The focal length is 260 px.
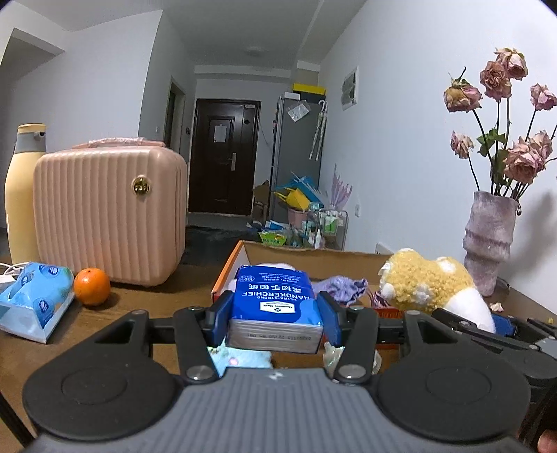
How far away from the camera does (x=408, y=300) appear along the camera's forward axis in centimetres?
20.0

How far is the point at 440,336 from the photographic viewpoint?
0.257 feet

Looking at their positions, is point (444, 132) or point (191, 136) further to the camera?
point (191, 136)

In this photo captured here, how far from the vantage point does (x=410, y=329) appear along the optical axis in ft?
0.270

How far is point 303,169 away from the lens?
2953mm

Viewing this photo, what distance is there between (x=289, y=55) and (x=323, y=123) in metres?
1.485

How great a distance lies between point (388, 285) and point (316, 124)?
2950 millimetres

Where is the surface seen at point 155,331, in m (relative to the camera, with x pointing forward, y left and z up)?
(0.091, 0.049, -0.040)

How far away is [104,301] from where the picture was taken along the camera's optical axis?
342mm

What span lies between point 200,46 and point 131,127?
6.141 ft

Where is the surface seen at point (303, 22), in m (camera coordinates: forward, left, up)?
(2.221, -0.291, 2.378)

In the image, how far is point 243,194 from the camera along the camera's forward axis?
15.499ft

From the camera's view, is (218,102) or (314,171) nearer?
(314,171)

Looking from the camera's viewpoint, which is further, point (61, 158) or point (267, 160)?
point (267, 160)

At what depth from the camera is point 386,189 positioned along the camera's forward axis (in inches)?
56.24

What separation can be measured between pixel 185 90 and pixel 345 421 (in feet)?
14.459

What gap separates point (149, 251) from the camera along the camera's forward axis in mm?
379

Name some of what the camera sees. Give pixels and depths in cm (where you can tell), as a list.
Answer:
- opened blue tissue package (35, 300)
- pink ribbed case (108, 213): 35.3 cm
- yellow bottle (23, 195)
- orange cardboard box (226, 268): 36.1 cm
- blue handkerchief tissue pack (277, 303): 13.9 cm
